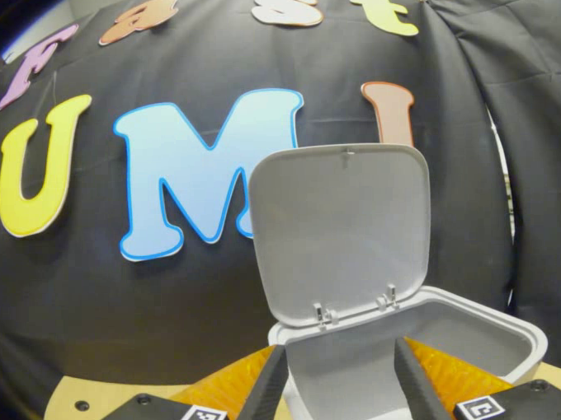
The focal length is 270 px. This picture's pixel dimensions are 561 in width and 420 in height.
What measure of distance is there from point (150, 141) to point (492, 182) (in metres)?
0.841

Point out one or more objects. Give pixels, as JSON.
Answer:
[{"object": "bin", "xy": [515, 336]}]

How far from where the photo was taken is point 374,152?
26.9 centimetres

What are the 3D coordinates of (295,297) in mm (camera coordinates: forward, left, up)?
(277, -14, -110)

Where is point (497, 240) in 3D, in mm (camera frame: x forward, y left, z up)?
(534, -587, -91)

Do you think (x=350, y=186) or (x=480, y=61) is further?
(x=480, y=61)

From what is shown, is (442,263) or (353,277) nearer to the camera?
(353,277)

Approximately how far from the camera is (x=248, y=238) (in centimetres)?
51.7

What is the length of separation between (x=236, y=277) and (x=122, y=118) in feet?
1.506

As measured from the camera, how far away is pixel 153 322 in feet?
1.572

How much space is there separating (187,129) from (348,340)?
0.502 meters

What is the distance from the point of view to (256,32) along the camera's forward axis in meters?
0.578

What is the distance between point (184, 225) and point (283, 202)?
301 mm

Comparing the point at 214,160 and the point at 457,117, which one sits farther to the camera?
the point at 457,117

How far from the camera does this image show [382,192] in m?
0.276

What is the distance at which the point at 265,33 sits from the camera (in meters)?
0.581

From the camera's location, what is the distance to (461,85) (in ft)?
1.935

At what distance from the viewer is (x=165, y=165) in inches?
18.92
